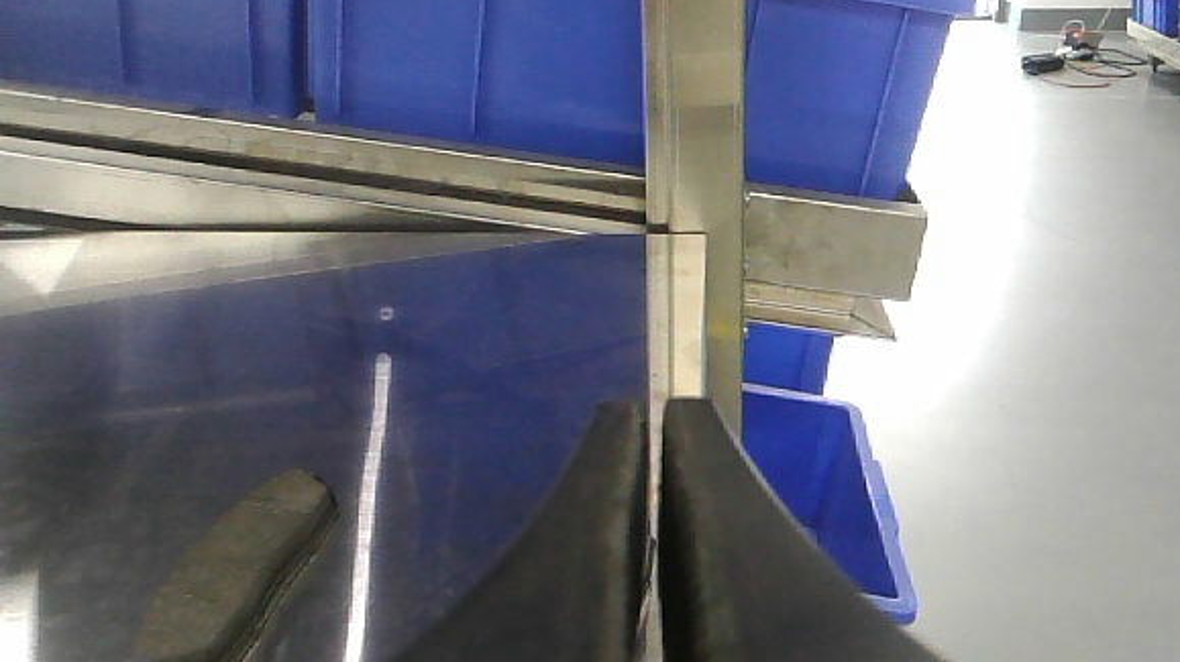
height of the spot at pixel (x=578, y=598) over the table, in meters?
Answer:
0.190 m.
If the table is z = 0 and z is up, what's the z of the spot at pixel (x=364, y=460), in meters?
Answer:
0.000 m.
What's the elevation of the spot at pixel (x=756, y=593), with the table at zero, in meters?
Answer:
0.192 m.
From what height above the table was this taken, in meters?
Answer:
0.247 m.
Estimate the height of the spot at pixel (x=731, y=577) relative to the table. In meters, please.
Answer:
0.191 m.
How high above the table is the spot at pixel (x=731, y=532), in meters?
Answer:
0.189 m.
